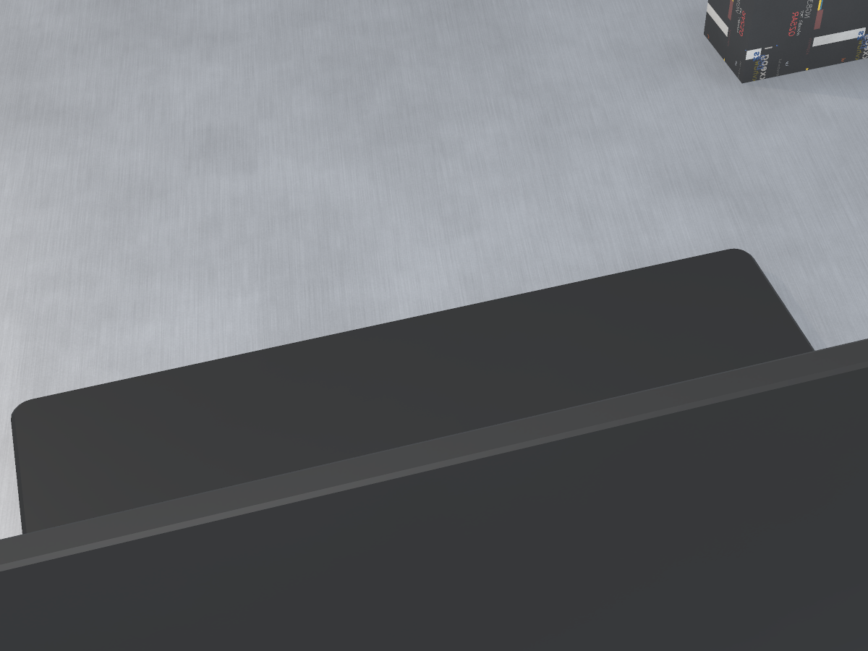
> Give me the direct distance from pixel (332, 392) to pixel (841, 181). [cm] Tell me briefly.
It comes to 29.2 centimetres.
> If I'm looking through this camera, how far away is pixel (337, 372) (cm)? Tell me briefly.
Its depth is about 62.6 centimetres.
> I'm trying to tell which is farther from the camera, pixel (485, 315) or pixel (631, 635). Tell me briefly.
Pixel (485, 315) is further.
> For the log: distance between pixel (337, 372) and pixel (485, 315) (cm)? Tell me briefly.
Just about 7.4 centimetres.
> Distance of pixel (244, 121) from the lens (cm)? Tell me briefly.
Approximately 77.5 centimetres.
> Camera-to-pixel (841, 181) range (cm)? Tell me briefly.
Estimated at 72.9 centimetres.
> Roughly how far is pixel (631, 635) from pixel (244, 121) in the actual scene (cm)? Tell me briefly.
Estimated: 44.1 centimetres.
> Please report the distance between the lens and pixel (314, 445). [cm] Tell me briefly.
Maybe 59.7 centimetres.
